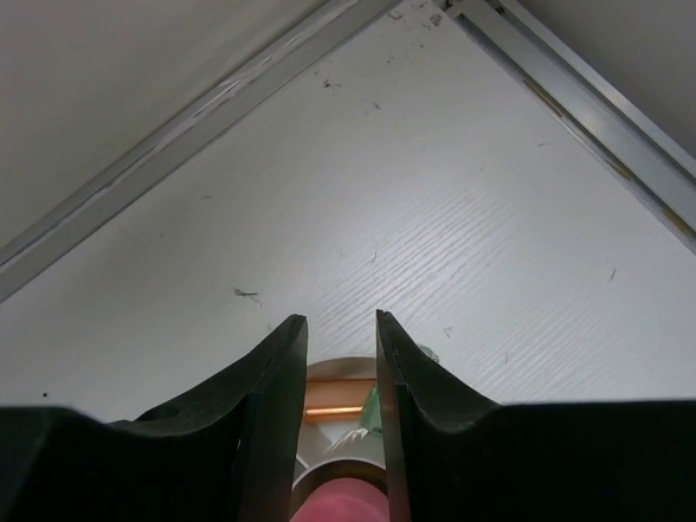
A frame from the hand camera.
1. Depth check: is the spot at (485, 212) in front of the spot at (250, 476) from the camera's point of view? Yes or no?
No
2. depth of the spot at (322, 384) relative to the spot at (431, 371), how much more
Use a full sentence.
The depth gap between the spot at (431, 371) and the farther spot at (322, 384) is 7.0 in.
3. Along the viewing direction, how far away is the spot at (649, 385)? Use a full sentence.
From where the picture was taken, the spot at (649, 385) is about 11.5 in away.
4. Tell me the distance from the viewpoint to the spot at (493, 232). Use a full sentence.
The z-distance from the camera to the spot at (493, 232) is 12.9 in.
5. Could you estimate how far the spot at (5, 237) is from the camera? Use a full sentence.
The spot at (5, 237) sits 14.9 in from the camera.
